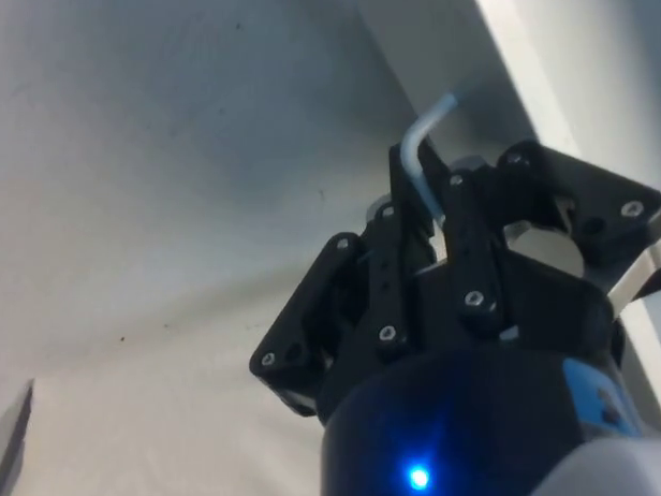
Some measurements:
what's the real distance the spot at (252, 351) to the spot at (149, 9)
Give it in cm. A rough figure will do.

Roughly 28 cm.

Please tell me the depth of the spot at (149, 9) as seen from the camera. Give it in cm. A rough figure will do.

Somewhere near 44 cm.

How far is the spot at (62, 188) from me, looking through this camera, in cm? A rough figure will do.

About 46 cm from the camera.

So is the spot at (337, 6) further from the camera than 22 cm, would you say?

yep

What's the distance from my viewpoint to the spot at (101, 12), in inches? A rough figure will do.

I'd estimate 17 in.

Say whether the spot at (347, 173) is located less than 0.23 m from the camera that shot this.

nope

